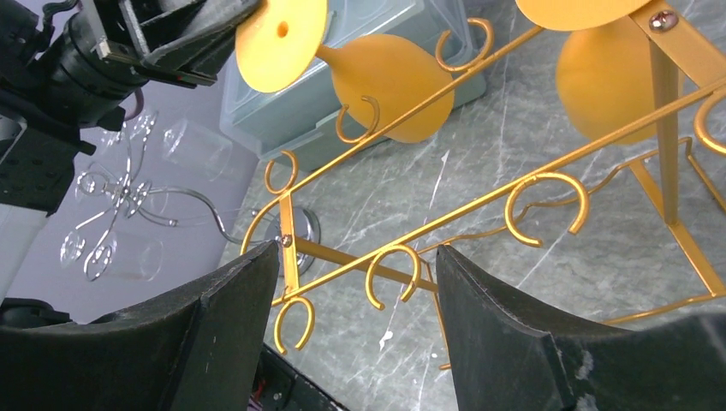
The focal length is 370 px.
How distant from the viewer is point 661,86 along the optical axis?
7.30 inches

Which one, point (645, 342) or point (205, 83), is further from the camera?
point (205, 83)

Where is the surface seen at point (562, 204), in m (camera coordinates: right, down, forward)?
(0.244, 0.001, 0.467)

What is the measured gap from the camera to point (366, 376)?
1.849 ft

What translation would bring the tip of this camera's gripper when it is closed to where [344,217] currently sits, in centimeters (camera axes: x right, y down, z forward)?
(-4.1, 0.7, 53.7)

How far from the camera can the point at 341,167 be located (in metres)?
0.733

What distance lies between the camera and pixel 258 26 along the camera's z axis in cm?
22.1

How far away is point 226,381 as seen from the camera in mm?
95

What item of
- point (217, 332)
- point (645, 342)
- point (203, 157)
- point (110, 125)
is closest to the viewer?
point (645, 342)

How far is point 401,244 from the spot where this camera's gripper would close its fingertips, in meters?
0.049

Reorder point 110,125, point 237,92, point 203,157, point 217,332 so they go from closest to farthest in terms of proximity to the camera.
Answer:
point 217,332, point 110,125, point 203,157, point 237,92

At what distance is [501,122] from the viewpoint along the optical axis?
1.824ft

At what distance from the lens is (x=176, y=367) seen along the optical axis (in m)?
0.071

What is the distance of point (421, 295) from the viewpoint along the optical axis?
549mm

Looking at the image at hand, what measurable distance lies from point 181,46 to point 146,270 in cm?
47.0

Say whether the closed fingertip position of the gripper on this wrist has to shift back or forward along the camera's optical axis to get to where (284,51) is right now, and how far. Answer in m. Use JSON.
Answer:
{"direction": "forward", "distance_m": 0.059}

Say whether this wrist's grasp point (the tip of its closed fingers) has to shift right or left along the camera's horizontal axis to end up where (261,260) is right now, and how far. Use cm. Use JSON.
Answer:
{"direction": "left", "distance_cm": 3.1}

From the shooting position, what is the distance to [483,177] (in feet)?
1.792

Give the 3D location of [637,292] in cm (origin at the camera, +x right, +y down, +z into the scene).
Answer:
(29.0, 9.6, 39.8)

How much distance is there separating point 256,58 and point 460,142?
0.424 metres

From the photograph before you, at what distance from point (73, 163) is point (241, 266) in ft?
0.927

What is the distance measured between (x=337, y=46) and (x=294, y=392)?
558 mm

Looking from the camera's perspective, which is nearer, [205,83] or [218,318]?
[218,318]

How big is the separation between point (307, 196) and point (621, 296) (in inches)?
21.87

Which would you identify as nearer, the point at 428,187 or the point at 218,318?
the point at 218,318

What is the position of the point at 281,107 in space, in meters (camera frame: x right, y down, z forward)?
(-0.139, -0.151, 0.584)

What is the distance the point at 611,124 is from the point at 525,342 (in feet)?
0.869
